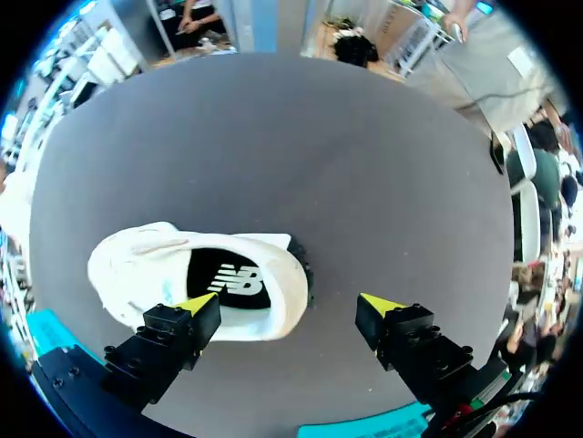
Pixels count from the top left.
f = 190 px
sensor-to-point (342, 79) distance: 25 centimeters.
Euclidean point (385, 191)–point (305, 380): 28 centimeters.
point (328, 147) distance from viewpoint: 23 centimeters.
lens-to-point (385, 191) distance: 23 centimeters.
